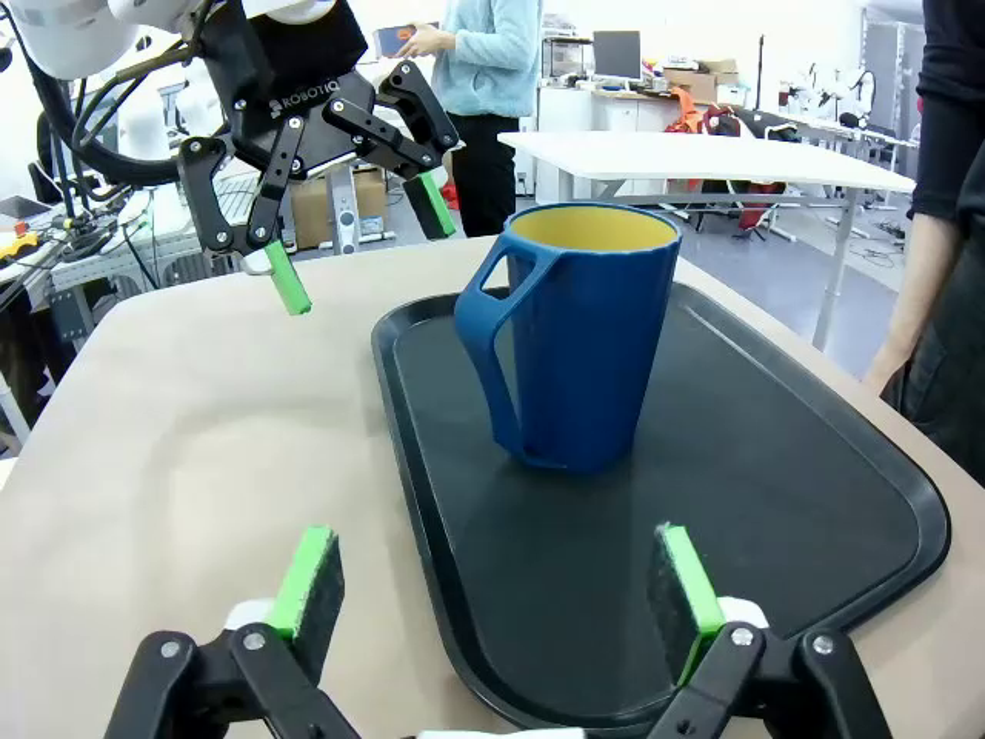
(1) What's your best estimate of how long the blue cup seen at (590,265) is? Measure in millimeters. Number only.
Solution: 132
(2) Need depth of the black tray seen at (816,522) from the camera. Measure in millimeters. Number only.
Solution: 237
